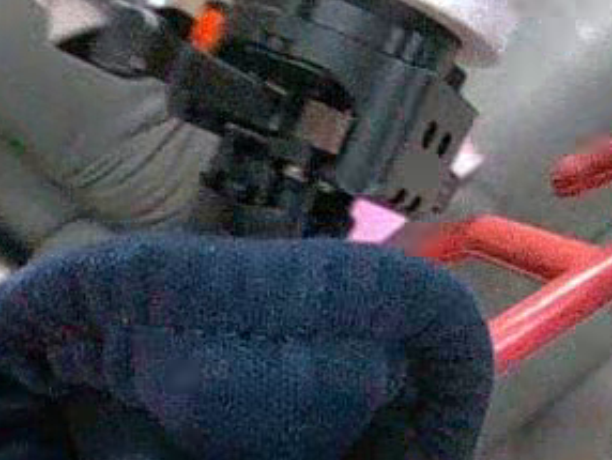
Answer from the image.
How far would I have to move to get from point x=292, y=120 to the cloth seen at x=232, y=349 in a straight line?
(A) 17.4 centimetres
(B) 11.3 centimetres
B

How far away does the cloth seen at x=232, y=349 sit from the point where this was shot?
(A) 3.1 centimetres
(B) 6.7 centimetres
B

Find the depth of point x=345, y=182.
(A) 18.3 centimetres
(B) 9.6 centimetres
A

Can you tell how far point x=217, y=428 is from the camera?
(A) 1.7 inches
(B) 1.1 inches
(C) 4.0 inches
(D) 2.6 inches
D

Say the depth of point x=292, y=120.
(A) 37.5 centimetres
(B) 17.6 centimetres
B

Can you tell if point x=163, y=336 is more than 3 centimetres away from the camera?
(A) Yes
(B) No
A

